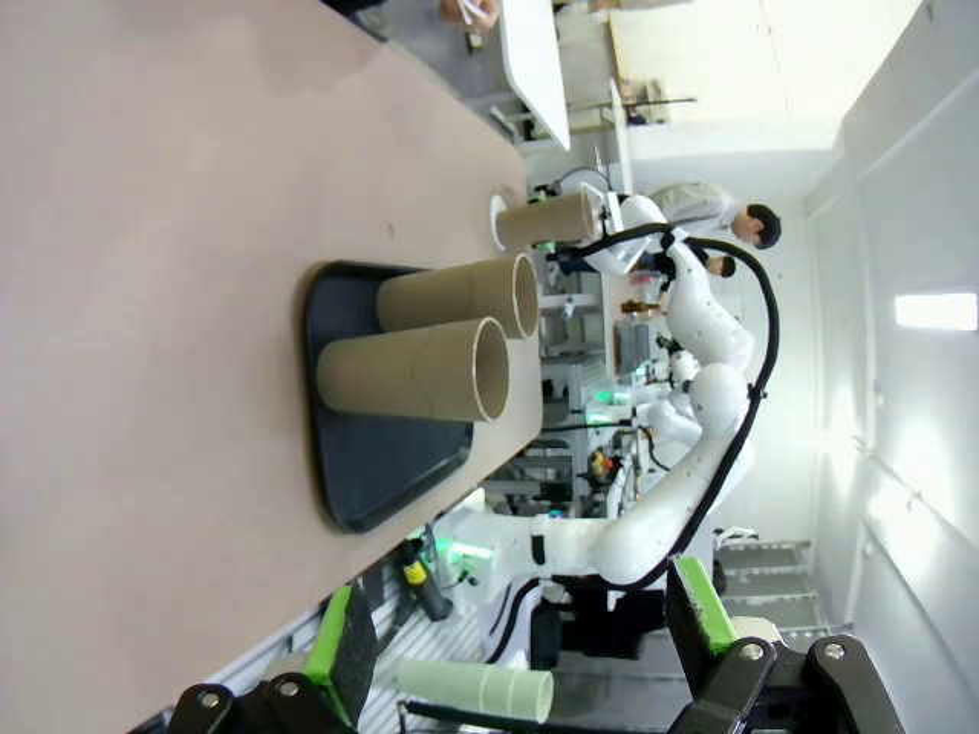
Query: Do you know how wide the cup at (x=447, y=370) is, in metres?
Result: About 0.072 m, judging by the image.
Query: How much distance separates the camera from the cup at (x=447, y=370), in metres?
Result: I'd say 0.421 m.
